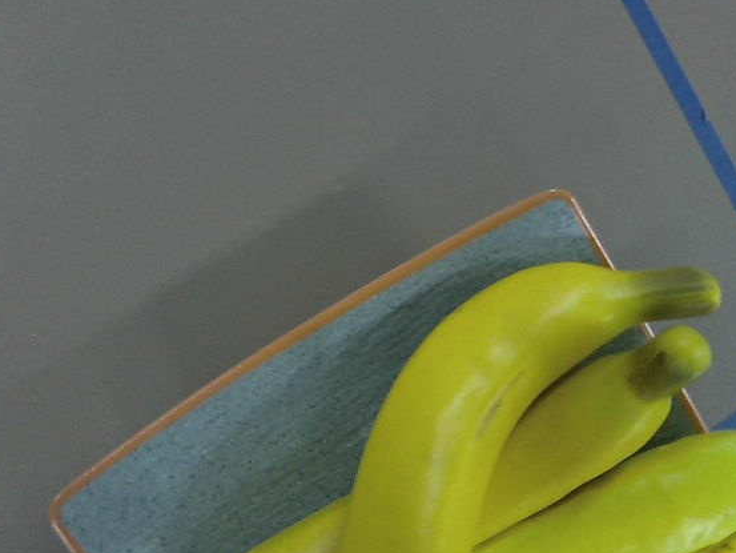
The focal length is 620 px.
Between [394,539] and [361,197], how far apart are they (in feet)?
0.516

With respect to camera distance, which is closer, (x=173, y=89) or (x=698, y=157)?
(x=173, y=89)

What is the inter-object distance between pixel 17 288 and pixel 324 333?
0.137m

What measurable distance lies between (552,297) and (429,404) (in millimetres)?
50

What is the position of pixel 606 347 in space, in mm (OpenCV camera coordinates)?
(77, 23, 196)

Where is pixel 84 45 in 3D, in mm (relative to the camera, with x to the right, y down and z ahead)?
(-117, -95, 263)

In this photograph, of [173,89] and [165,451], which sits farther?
[173,89]

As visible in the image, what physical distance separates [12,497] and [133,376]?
69mm

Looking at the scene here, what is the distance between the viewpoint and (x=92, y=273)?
0.262 m

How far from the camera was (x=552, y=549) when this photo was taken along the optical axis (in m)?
0.180

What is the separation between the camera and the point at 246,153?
269 mm

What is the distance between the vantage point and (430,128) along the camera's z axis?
0.278m

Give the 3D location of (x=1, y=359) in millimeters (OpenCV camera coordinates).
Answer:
(-150, 34, 258)

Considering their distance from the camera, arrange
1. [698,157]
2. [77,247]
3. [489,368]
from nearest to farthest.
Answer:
[489,368], [77,247], [698,157]

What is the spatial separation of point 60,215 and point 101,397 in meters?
0.078

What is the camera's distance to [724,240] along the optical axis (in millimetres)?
294

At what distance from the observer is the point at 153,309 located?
264 mm

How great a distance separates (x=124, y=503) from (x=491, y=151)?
0.205 meters

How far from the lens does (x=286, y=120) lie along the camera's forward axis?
0.271 meters

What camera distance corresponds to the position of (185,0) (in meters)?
0.267

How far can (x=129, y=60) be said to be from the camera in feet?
0.868

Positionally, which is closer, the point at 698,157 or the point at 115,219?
the point at 115,219

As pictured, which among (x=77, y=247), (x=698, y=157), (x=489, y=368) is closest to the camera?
(x=489, y=368)
